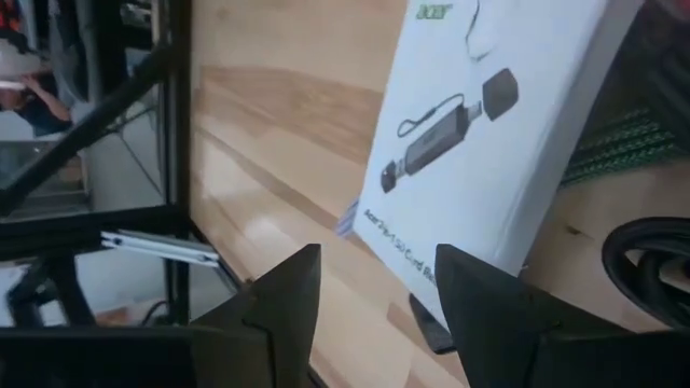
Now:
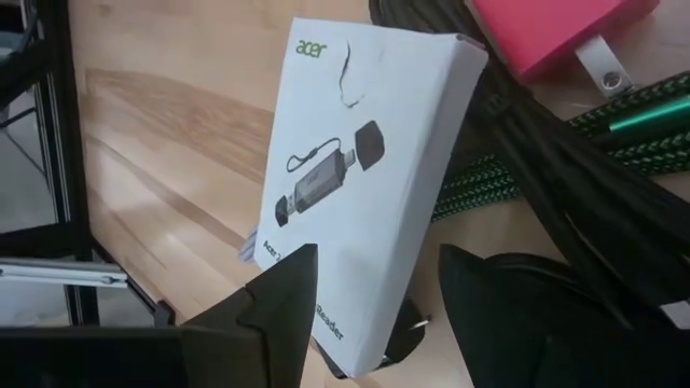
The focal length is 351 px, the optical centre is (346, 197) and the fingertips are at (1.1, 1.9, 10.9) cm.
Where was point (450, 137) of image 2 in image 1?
[598, 75]
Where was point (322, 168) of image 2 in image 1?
[441, 126]
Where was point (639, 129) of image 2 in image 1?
out of view
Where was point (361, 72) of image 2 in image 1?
[493, 23]
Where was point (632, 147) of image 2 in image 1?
out of view
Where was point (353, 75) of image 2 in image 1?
[482, 29]
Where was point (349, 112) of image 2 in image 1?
[477, 66]
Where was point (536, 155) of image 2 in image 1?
out of view
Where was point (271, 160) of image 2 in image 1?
[380, 128]
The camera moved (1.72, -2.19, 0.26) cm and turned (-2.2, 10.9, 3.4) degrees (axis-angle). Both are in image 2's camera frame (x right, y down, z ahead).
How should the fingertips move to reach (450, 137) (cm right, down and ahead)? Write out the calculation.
In image 1: (598, 75)
Lens distortion: small
Corrected for the turn = (598, 75) rotated by (2.2, -10.9, -3.4) degrees = (504, 62)
Shift in y = 62 − 137 = -75 px
Pixels from centre = 62 − 197 = -135 px
Depth = (focal length × move down − pixels from centre × move ahead) ÷ shift = (351 × (-2.19) − (-135) × 0.26) ÷ (-75) = (-768.69 − (-35.1)) ÷ (-75) = -733.59 ÷ (-75) = 9.8 cm
Right of the camera = (x − centre x) × depth ÷ focal length = (450 − 346) × 9.8 ÷ 351 = 2.9 cm
Down from the camera = (y − centre y) × depth ÷ focal length = (137 − 197) × 9.8 ÷ 351 = -1.7 cm
Offset = (right, down, depth) − fingertips = (2.9, -1.7, 9.8) − (1.1, 1.9, 10.9) = (1.8, -3.6, -1.1) cm
Between the fingers? no
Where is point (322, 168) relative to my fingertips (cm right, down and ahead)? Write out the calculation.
In image 1: (441, 126)
Lens distortion: small
Corrected for the turn = (441, 126) rotated by (2.2, -10.9, -3.4) degrees = (368, 111)
Shift in y = 111 − 168 = -57 px
Pixels from centre = 111 − 197 = -86 px
Depth = (focal length × move down − pixels from centre × move ahead) ÷ shift = (351 × (-2.19) − (-86) × 0.26) ÷ (-57) = (-768.69 − (-22.36)) ÷ (-57) = -746.33 ÷ (-57) = 13.1 cm
Right of the camera = (x − centre x) × depth ÷ focal length = (322 − 346) × 13.1 ÷ 351 = -0.9 cm
Down from the camera = (y − centre y) × depth ÷ focal length = (168 − 197) × 13.1 ÷ 351 = -1.1 cm
Offset = (right, down, depth) − fingertips = (-0.9, -1.1, 13.1) − (1.1, 1.9, 10.9) = (-2.0, -3.0, 2.2) cm
Between the fingers? no
